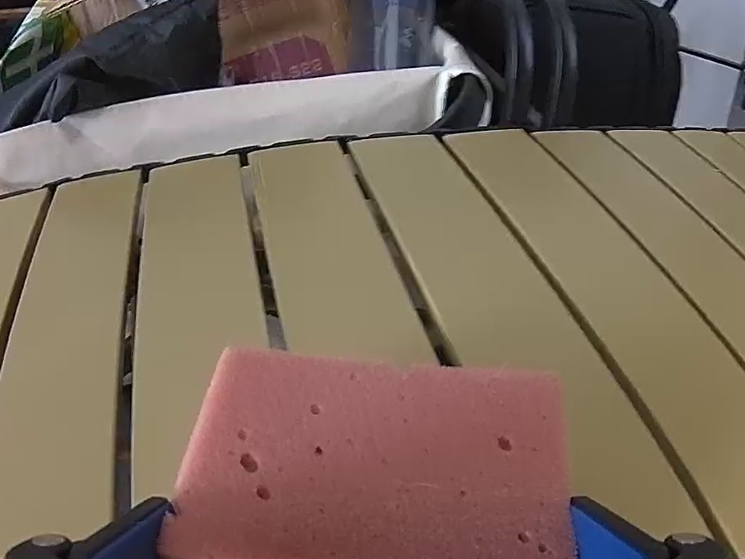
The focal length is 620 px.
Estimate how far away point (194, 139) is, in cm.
37.0
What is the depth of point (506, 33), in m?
0.362
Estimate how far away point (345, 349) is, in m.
0.234
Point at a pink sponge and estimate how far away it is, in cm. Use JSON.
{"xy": [344, 495], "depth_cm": 13.9}
